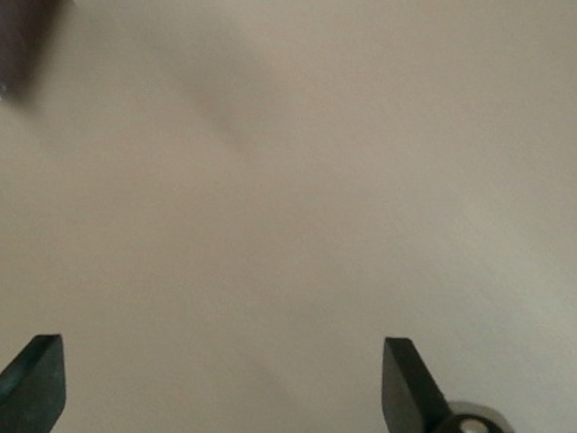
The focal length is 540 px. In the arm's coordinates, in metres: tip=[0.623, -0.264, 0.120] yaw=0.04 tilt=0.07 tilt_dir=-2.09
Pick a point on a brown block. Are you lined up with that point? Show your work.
Brown block: at (9, 45)
Spot straight below the gripper: (247, 245)
Gap right in the picture ≈ -0.110 m
Gap up in the picture ≈ 0.105 m
Picture right, in the arm's axes = (cos(yaw), sin(yaw)) = (cos(0.04), sin(0.04)) = (0.999, 0.040)
Picture up, in the arm's axes = (-sin(yaw), cos(yaw)) = (-0.040, 0.999)
Move = gap right * picture right + gap up * picture up = -0.110 * (0.999, 0.040) + 0.105 * (-0.040, 0.999) = (-0.114, 0.100) m
Goal = tip + move = (0.623, -0.264) + (-0.114, 0.100) = (0.509, -0.164) m
Length of the move = sqrt((-0.114)^2 + 0.100^2) = 0.152 m
Lined up (within 0.02 m)? 0.152 >= 0.02, so no
